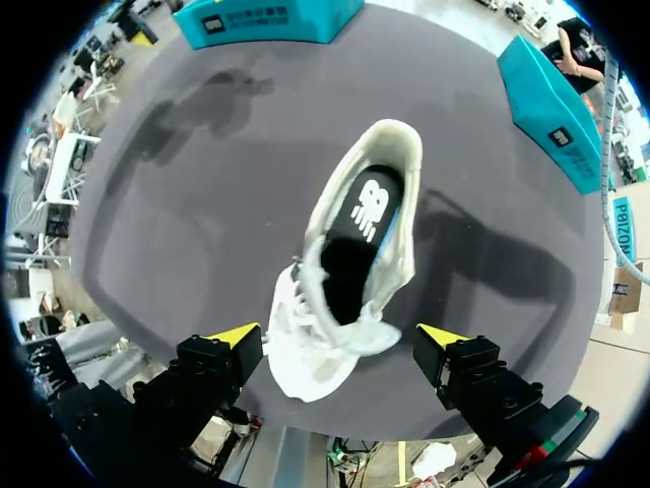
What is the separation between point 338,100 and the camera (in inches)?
10.08

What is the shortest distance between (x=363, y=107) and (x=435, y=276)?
0.254 m

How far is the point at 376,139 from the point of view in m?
0.158

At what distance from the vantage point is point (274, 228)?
0.808 feet

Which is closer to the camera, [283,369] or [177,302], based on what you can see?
[283,369]

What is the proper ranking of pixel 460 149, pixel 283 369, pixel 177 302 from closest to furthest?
pixel 283 369 < pixel 177 302 < pixel 460 149

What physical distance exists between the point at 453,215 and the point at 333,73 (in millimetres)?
287

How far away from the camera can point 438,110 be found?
0.264 meters

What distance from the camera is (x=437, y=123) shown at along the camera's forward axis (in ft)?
0.861

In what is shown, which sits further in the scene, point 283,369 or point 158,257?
point 158,257

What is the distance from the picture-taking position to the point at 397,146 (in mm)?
161

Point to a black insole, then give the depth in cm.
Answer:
(355, 239), 23.9 cm

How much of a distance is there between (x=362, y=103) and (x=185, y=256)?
33.1 cm

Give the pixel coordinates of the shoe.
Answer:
(391,173)

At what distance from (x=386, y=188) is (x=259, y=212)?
156mm

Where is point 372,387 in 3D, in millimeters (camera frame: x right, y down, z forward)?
(45, 186, 244)

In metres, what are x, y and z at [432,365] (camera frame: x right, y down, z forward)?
(0.041, 0.051, 0.079)

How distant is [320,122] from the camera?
25.3cm

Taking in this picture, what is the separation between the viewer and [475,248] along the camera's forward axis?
10.16 inches
